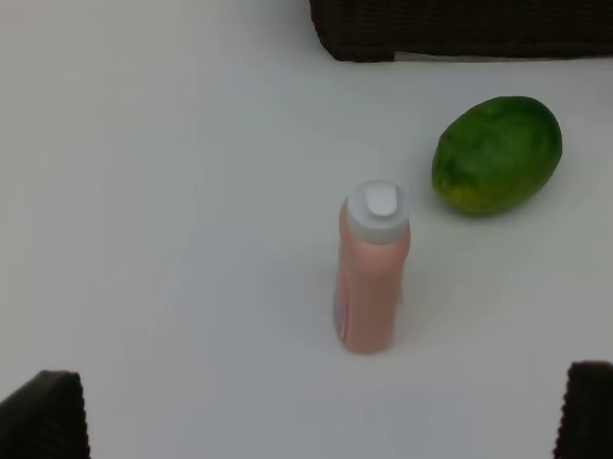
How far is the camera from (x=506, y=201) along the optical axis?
42.7cm

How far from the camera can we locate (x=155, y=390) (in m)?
0.387

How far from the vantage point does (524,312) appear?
1.374 feet

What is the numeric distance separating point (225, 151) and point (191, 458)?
20.5 centimetres

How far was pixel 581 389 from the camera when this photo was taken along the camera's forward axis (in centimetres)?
11.2

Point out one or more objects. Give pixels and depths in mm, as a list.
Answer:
- dark brown basket (478,3): 485 mm
- pink white-capped bottle (372,268): 331 mm
- table (129,159): 482 mm

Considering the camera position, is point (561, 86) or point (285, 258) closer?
point (285, 258)

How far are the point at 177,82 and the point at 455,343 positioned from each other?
10.67 inches

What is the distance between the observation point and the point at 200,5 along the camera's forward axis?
58.0cm

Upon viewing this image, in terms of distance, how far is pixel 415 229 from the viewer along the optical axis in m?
0.452

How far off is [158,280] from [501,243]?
205 mm

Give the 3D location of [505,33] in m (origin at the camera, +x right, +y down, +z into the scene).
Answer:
(0.139, -0.138, 0.514)

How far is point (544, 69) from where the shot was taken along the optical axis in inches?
21.26

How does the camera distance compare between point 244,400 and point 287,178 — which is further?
point 287,178

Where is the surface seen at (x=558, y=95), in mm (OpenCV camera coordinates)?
(178, -95, 524)

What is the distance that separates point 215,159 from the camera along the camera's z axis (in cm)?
48.4

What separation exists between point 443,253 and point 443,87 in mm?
146

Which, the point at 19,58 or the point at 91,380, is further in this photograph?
the point at 19,58
